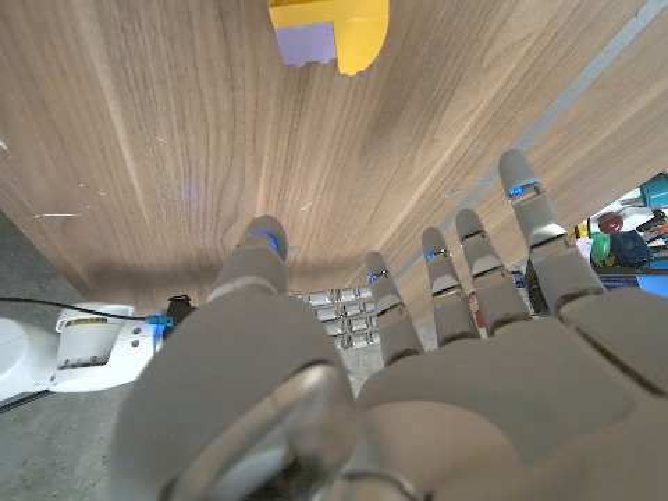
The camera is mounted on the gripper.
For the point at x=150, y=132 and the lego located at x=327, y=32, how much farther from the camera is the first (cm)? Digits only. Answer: 8.9
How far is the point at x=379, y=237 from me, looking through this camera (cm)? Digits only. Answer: 44.2
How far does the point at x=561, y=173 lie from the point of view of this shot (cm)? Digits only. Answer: 35.9
